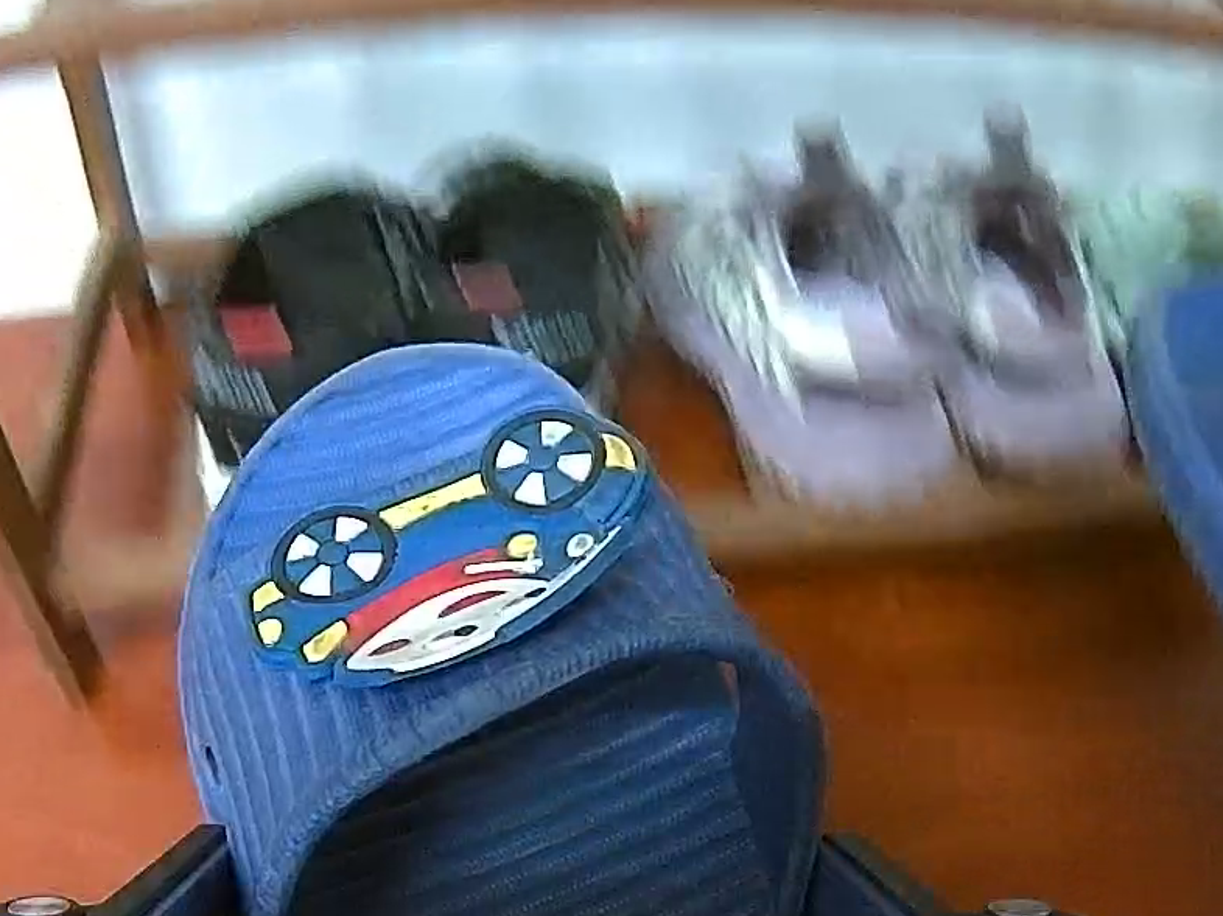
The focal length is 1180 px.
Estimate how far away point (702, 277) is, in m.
0.419
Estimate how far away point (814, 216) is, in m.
0.392
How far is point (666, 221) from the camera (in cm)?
52.9
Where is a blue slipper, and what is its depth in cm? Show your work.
Position in the image: (506, 765)
Endpoints: (207, 809), (818, 727)
Size in the image = √((818 - 207)² + (809 - 727)²) = 616 px
Actual size ≈ 7.2 cm
Depth = focal length · actual size / size in the image = 1180 · 7.2 / 616 = 13.8 cm
